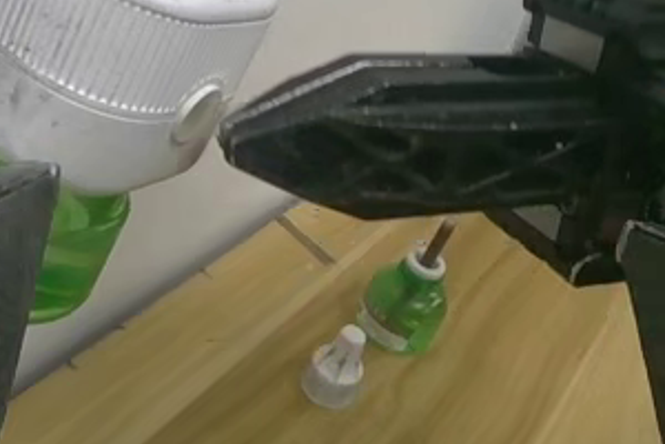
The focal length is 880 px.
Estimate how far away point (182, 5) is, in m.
0.143
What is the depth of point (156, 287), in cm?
43.6
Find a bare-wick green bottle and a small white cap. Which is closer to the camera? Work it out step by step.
Bare-wick green bottle: pixel (406, 298), depth ≈ 46.5 cm
Small white cap: pixel (335, 365), depth ≈ 41.8 cm
Comparison: 41.8 < 46.5
Closer: small white cap
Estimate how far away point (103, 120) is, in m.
0.148
